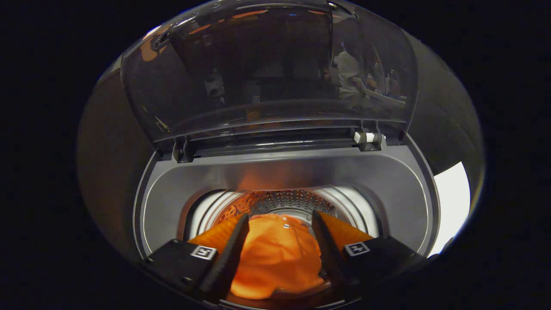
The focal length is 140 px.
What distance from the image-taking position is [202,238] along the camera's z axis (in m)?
0.073

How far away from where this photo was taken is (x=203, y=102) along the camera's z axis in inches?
6.91

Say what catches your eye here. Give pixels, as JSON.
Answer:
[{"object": "clear lid", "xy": [267, 73]}, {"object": "perforated drum", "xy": [280, 201]}, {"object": "hinges", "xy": [369, 140]}, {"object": "washing machine", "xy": [387, 181]}]
